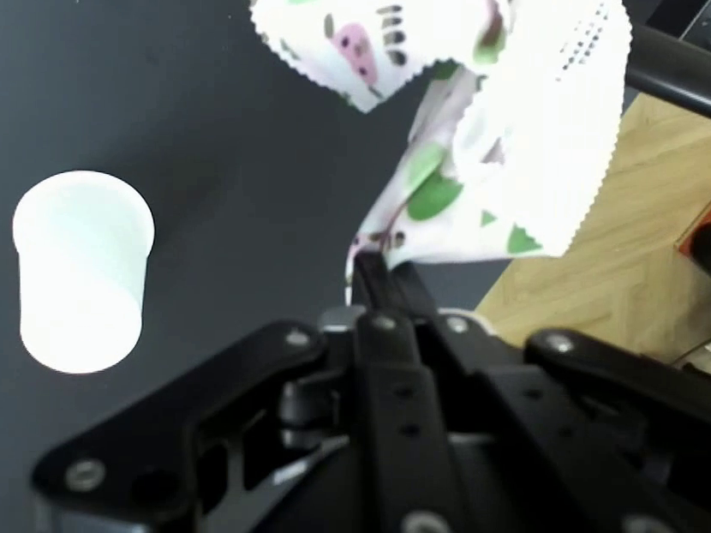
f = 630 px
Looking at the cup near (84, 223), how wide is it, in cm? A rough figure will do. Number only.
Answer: 7
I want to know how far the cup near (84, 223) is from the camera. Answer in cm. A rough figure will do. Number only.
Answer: 38
